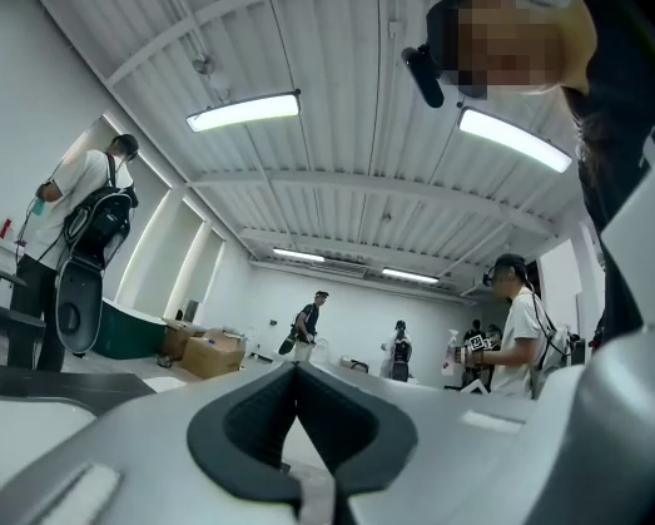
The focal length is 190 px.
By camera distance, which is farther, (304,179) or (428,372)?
(428,372)

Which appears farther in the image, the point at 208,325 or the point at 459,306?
the point at 459,306

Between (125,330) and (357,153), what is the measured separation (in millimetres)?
3318

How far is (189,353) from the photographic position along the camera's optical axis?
79.43 inches

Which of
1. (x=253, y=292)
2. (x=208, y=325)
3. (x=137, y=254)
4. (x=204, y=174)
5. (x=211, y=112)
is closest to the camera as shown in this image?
(x=211, y=112)

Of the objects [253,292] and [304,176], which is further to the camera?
[253,292]

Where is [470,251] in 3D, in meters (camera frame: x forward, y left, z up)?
(3.021, -2.502, 0.209)

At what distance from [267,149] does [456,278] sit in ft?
14.649

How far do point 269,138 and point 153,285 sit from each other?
9.243 ft

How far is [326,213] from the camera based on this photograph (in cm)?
315.0

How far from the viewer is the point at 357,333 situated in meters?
4.410

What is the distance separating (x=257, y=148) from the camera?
80.55 inches

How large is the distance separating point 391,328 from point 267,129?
464.1 cm

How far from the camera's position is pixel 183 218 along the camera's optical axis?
8.960ft

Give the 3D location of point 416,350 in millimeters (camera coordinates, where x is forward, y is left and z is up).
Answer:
(4299, -2234, -2110)

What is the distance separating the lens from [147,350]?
5.413ft

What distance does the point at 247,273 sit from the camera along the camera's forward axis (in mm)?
4769

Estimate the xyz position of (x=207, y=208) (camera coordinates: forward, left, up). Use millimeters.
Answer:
(3204, 2335, 1101)

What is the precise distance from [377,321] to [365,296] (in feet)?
2.254

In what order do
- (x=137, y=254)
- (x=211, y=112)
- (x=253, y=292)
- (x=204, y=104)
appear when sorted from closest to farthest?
(x=211, y=112) → (x=204, y=104) → (x=137, y=254) → (x=253, y=292)

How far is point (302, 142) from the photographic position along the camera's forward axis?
192.1cm

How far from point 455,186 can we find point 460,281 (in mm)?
2799

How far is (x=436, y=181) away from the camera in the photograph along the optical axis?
2.072 metres
